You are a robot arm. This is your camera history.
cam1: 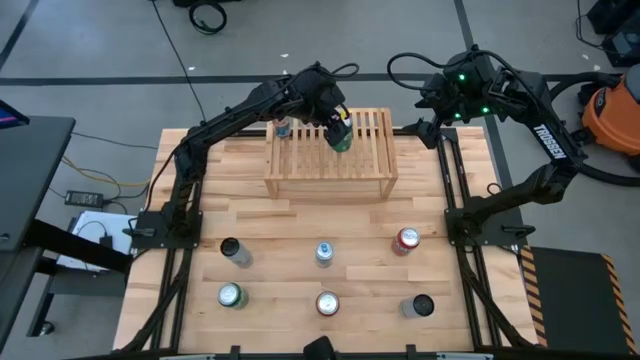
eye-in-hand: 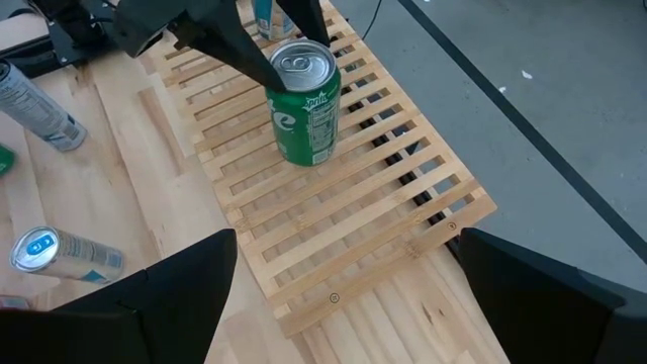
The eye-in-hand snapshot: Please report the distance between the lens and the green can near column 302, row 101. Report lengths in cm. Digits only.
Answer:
26.3
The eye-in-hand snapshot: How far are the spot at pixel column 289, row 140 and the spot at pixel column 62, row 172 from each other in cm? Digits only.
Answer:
47.0
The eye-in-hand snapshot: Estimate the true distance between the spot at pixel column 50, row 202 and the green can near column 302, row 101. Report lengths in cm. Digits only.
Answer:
50.9
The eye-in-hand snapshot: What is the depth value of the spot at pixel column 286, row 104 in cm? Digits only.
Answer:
26.6
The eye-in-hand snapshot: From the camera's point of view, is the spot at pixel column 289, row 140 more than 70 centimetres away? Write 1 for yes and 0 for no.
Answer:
0
